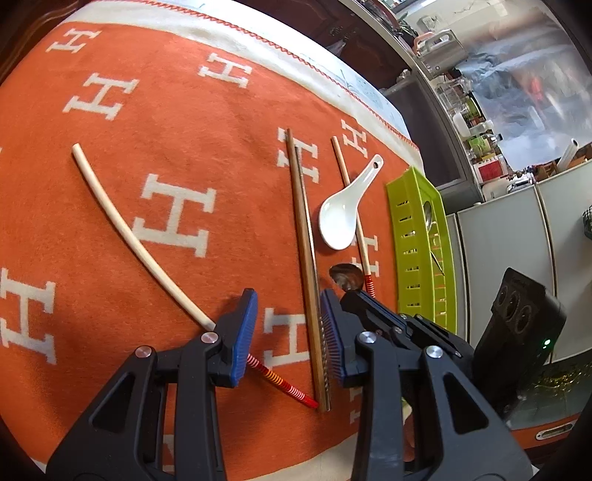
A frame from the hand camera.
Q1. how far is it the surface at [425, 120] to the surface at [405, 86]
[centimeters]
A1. Approximately 22.7 centimeters.

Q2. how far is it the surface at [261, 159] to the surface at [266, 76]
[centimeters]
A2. Approximately 11.1 centimeters.

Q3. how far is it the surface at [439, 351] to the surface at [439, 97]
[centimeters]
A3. Approximately 106.9 centimeters.

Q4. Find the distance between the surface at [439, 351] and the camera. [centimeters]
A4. 6.2 centimeters.

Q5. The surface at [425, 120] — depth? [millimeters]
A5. About 719 millimeters from the camera.

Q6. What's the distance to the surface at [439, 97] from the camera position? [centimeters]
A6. About 69.7 centimeters from the camera.

